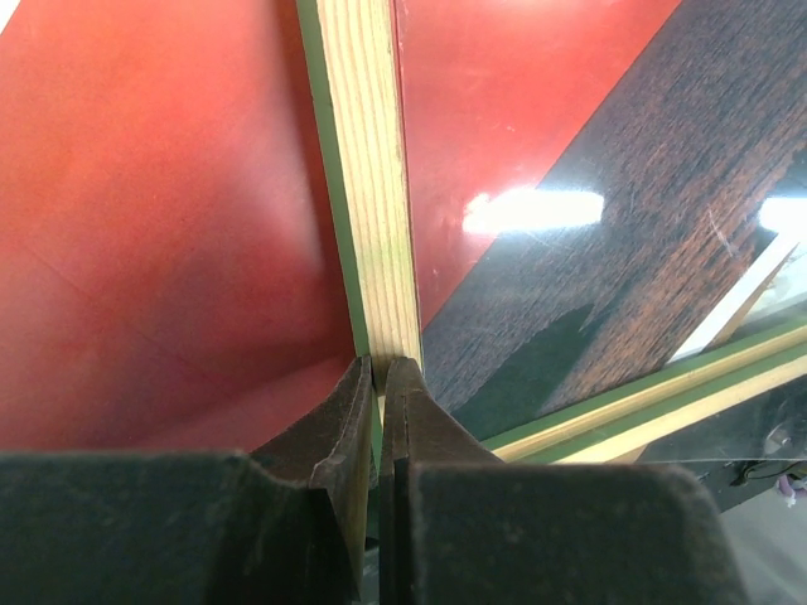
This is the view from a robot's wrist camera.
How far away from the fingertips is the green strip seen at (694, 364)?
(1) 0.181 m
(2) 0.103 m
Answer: 1
